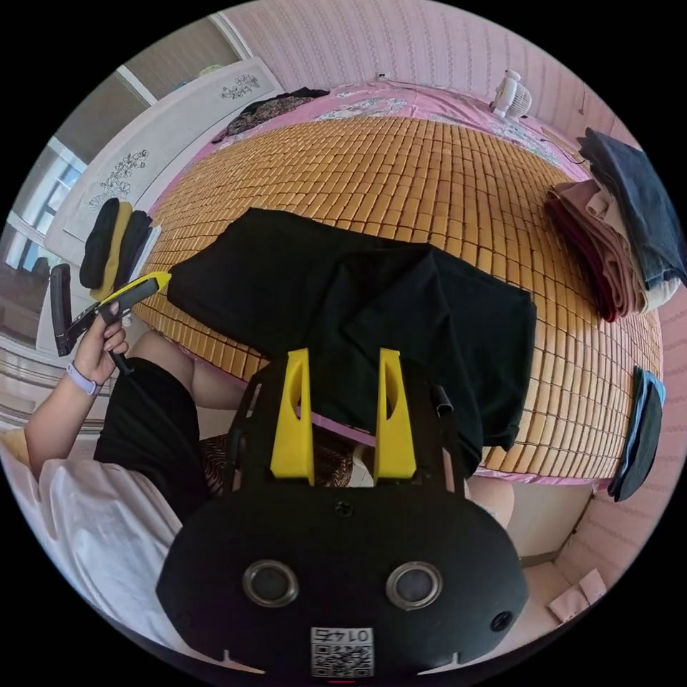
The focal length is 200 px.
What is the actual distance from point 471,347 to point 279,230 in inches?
13.99

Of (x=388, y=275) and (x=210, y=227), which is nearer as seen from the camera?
(x=388, y=275)

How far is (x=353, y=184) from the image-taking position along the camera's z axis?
31.9 centimetres

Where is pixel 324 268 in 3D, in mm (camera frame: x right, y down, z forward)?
(-28, -116, 273)

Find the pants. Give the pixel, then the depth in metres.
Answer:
(358, 301), 0.256 metres

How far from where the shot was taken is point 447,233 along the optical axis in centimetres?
25.6

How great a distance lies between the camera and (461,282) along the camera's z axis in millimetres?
230

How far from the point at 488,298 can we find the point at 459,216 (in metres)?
0.159

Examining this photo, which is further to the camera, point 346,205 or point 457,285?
point 346,205

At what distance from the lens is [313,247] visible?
0.288m

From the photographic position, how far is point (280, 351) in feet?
0.872

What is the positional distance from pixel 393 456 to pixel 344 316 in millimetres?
210

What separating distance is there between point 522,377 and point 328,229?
35.4cm

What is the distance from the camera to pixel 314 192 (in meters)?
0.335

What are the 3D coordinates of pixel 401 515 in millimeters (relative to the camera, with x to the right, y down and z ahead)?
(15, 44, 41)

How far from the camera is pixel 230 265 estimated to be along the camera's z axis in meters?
0.317

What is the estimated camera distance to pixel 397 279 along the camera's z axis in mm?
240

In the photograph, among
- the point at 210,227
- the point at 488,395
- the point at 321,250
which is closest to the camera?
the point at 488,395
